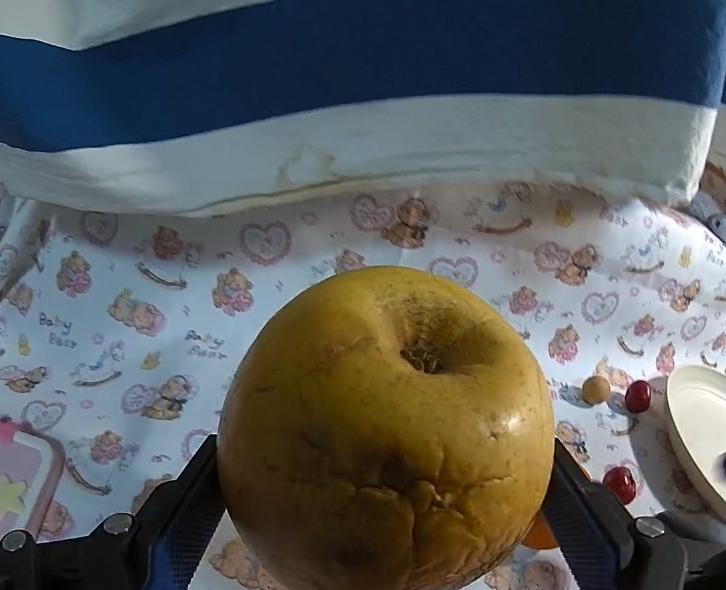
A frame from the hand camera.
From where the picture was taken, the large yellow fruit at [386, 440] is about 0.067 meters away.
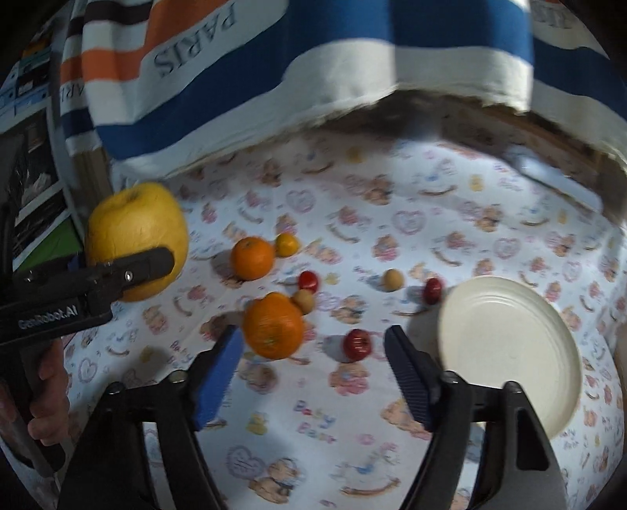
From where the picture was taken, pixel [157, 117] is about 0.220 meters away.
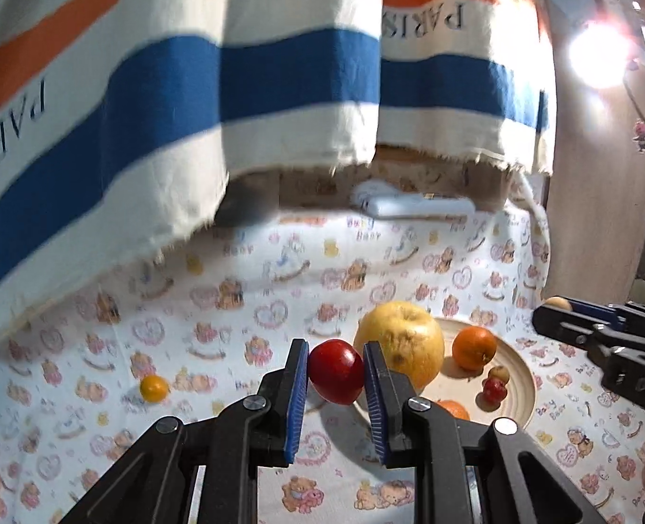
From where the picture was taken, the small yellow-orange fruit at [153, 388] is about 0.227 meters away.
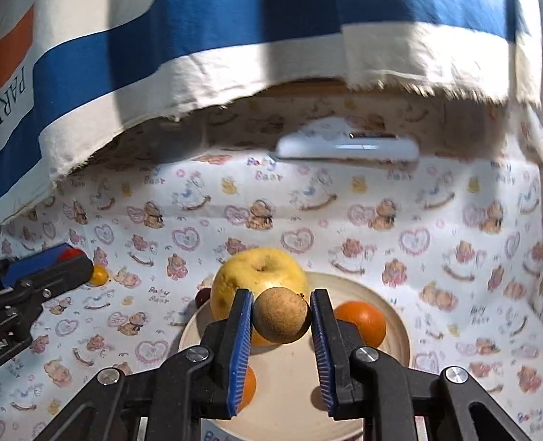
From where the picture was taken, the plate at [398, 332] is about 0.230 meters away.
